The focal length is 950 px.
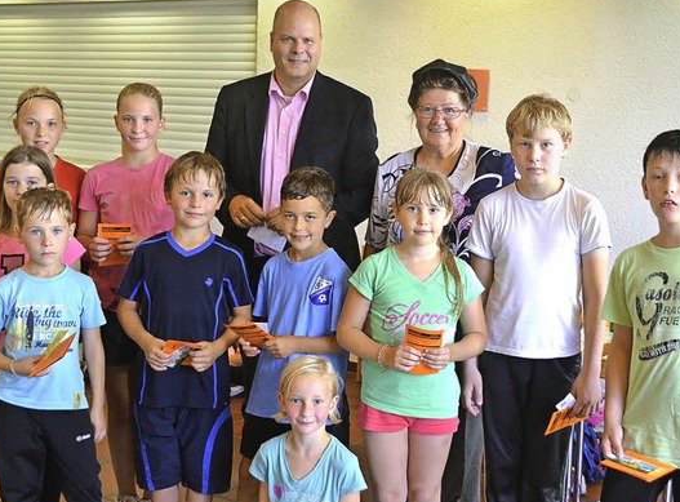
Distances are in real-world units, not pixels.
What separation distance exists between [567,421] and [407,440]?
49 centimetres

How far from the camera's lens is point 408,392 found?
287 centimetres

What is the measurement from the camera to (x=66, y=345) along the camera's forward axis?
2.91m

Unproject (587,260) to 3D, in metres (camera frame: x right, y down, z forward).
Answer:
(0.75, 0.03, 2.85)

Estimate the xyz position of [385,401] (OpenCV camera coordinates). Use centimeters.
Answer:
(14, 46, 288)

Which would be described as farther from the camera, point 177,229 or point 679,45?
point 679,45

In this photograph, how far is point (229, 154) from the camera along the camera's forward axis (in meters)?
3.64

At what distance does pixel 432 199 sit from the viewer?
285cm

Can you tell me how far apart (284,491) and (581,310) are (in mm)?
1070

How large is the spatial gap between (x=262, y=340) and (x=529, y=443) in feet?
2.93

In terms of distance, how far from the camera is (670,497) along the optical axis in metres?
3.58

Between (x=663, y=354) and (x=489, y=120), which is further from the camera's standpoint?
(x=489, y=120)

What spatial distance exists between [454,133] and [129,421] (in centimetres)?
163

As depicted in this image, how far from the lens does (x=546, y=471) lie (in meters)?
2.93

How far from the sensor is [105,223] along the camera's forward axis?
3.40m

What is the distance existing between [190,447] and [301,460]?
2.09ft

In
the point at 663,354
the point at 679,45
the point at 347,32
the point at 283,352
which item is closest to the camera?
the point at 663,354

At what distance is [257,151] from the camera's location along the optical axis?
3.55 meters

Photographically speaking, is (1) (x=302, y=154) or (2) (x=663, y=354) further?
(1) (x=302, y=154)

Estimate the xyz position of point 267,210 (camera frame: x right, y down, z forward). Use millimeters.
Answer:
(-268, -149, 3531)

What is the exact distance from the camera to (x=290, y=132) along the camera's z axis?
3.54m

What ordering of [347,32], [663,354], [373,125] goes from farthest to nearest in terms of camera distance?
1. [347,32]
2. [373,125]
3. [663,354]

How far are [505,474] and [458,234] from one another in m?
0.78
